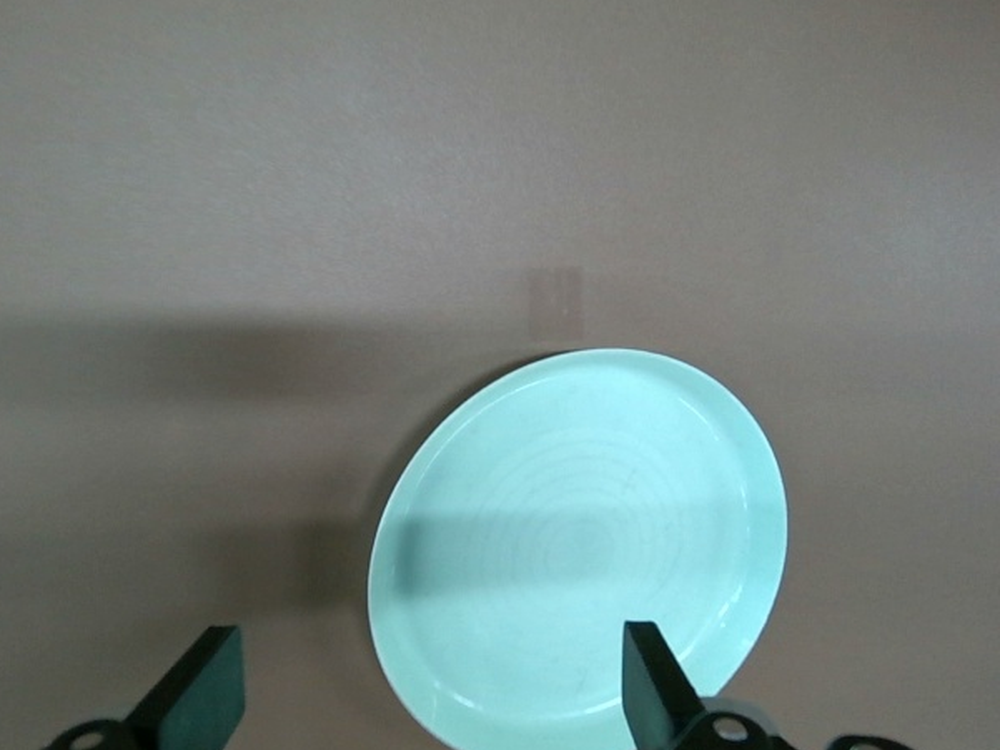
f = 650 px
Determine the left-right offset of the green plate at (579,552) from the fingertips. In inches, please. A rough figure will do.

Right: 2 inches.

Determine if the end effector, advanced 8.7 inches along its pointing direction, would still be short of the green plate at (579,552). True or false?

False.

